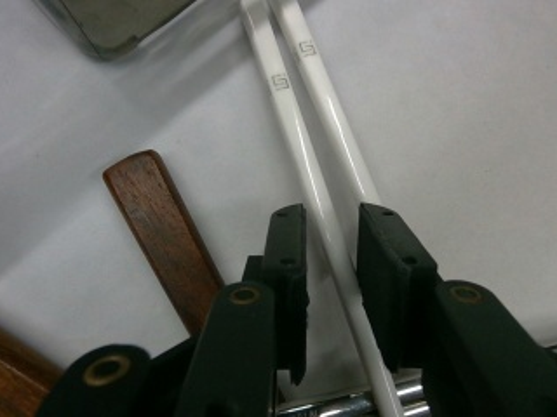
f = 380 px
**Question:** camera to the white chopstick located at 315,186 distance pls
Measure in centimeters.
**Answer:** Estimated at 10.8 cm.

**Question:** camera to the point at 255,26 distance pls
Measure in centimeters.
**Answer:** Estimated at 12.2 cm.

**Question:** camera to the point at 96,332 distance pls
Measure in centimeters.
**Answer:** Estimated at 10.9 cm.

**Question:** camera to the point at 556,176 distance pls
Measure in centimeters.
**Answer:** Estimated at 13.1 cm.

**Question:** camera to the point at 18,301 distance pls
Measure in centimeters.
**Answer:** Estimated at 10.8 cm.

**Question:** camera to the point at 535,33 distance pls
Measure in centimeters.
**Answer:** Estimated at 13.6 cm.

